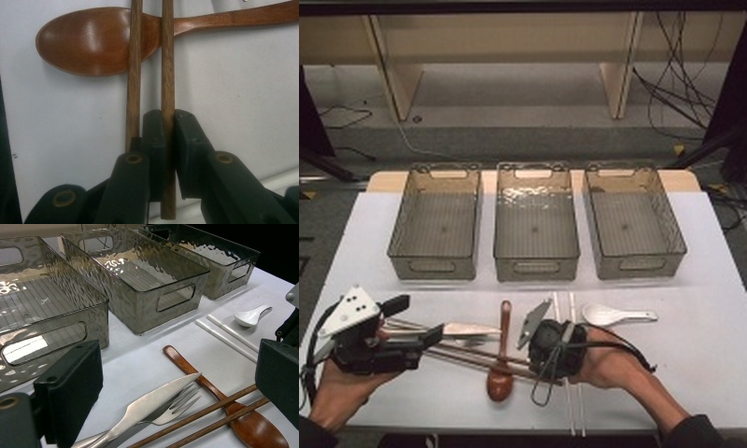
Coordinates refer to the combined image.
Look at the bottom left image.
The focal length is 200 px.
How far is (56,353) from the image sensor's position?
24.1 centimetres

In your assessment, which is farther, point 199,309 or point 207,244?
point 207,244

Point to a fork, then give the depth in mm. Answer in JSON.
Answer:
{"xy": [178, 406], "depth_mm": 229}

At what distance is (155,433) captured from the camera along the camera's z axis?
8.02 inches

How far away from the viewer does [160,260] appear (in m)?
0.427

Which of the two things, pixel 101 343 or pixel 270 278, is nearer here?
pixel 101 343

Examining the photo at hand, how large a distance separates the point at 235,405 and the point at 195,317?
0.180 metres

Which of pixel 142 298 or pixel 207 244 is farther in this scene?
pixel 207 244

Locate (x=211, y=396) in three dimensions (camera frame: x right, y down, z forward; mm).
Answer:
(77, 75, 246)

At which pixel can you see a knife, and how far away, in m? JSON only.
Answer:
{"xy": [152, 403], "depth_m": 0.217}

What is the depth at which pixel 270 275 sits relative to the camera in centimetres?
54.1

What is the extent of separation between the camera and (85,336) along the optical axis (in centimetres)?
25.5

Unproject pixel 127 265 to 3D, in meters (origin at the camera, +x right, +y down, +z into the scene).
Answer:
(-0.052, -0.170, 0.492)

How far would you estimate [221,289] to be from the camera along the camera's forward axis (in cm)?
40.5

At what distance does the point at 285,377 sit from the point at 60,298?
373 mm

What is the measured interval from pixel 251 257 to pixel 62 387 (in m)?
0.469

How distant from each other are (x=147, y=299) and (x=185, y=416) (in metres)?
0.156

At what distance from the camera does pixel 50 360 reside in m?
0.242

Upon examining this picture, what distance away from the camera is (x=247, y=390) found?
0.226m
